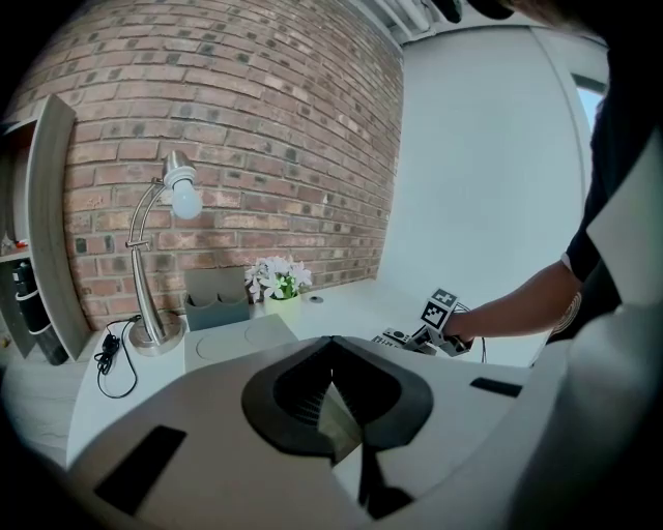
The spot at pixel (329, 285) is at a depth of 76.9 cm.
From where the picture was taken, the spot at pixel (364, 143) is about 63.7 cm away.
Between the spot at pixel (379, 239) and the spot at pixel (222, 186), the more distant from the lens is the spot at pixel (379, 239).
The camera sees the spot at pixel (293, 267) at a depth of 42.4 cm.
